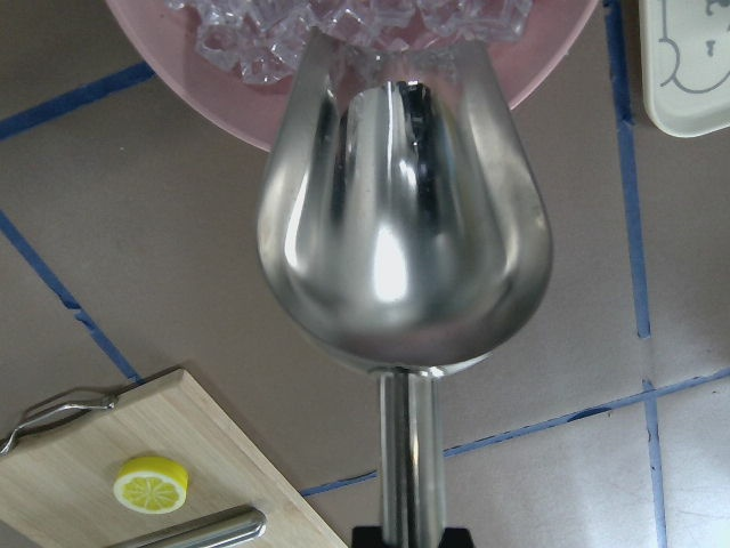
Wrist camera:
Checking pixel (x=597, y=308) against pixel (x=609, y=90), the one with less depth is pixel (x=609, y=90).
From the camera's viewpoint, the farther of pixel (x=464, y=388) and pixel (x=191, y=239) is pixel (x=464, y=388).
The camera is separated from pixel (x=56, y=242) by 35.3 centimeters.
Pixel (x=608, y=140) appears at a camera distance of 34.0 centimeters.
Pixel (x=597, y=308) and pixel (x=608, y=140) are 13.8 centimeters apart.
